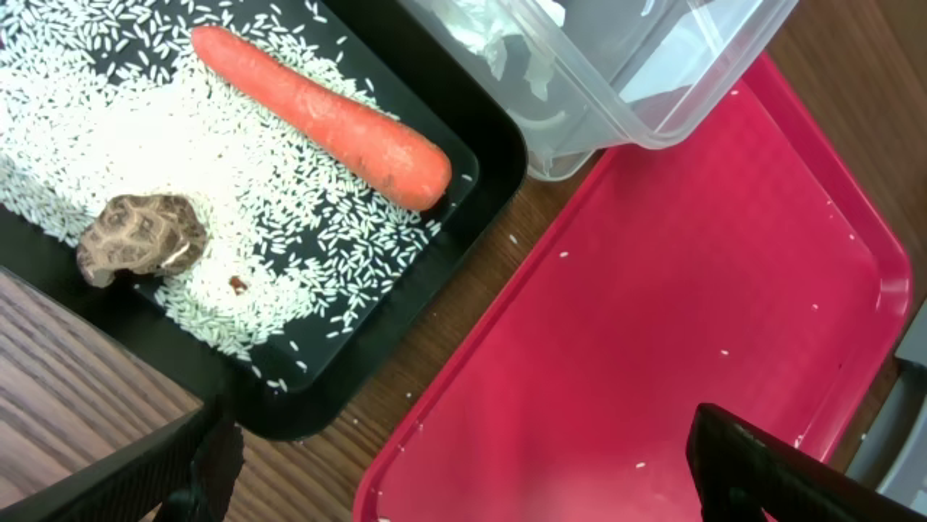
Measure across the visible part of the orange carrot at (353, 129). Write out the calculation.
Actual size ≈ 12.7 cm
Edges: (212, 26), (442, 194)
Size in the image = √((442 − 212)² + (194 − 26)²) = 285 px
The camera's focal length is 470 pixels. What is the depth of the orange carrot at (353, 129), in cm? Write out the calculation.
Depth = focal length × actual size ÷ size in the image = 470 × 12.7 ÷ 285 = 20.9 cm
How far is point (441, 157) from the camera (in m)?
0.23
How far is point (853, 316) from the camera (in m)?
0.38
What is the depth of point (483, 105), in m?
0.23
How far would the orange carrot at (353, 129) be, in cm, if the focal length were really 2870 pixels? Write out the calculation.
Depth = focal length × actual size ÷ size in the image = 2870 × 12.7 ÷ 285 = 127.9 cm
